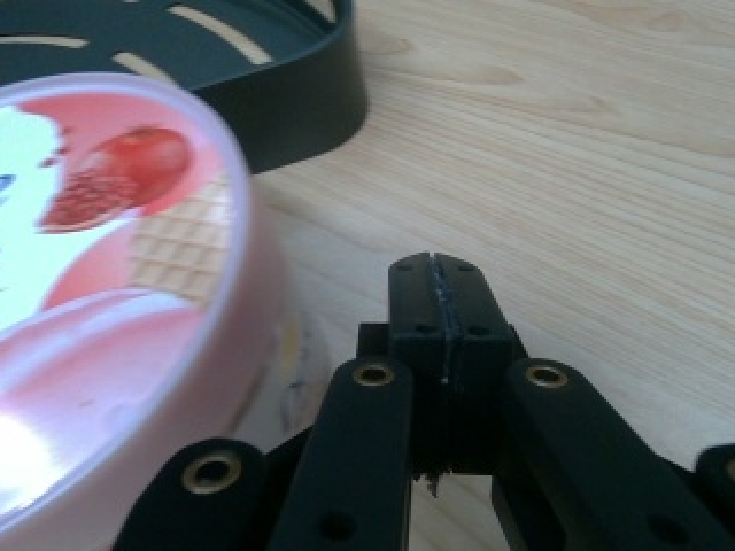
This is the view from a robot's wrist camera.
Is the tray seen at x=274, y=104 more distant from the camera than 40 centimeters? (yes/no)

No.

